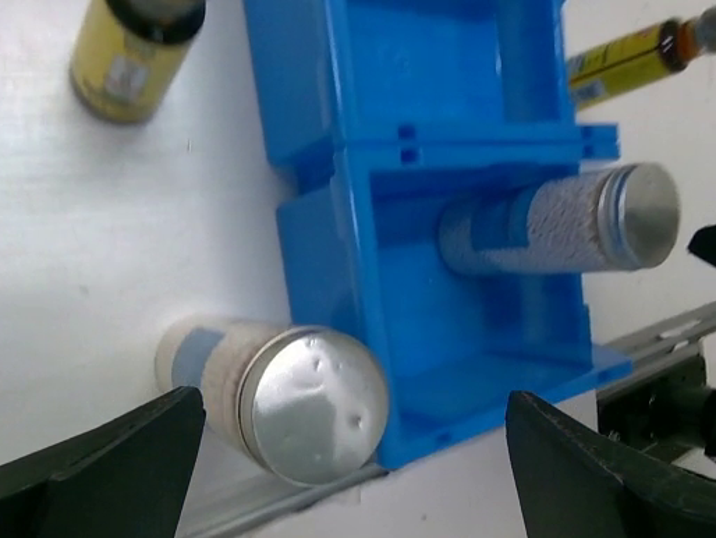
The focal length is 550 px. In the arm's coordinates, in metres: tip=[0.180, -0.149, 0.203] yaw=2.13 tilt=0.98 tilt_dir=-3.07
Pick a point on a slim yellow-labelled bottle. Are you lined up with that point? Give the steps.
Slim yellow-labelled bottle: at (652, 55)
Where the gripper would land if lowered straight down: (277, 381)
Offset right in the picture ≈ 0.306 m
Offset up in the picture ≈ 0.201 m
Picture right, in the arm's axes = (cos(yaw), sin(yaw)) = (cos(2.13), sin(2.13)) = (-0.531, 0.848)
Picture up, in the arm's axes = (-sin(yaw), cos(yaw)) = (-0.848, -0.531)
Move = offset right × picture right + offset up × picture up = 0.306 × (-0.531, 0.848) + 0.201 × (-0.848, -0.531) = (-0.333, 0.153) m
Goal = tip + move = (0.180, -0.149) + (-0.333, 0.153) = (-0.153, 0.004) m
Length of the move = √((-0.333)² + 0.153²) = 0.366 m
Lined up (within 0.02 m)? 0.366 ≥ 0.02, so no
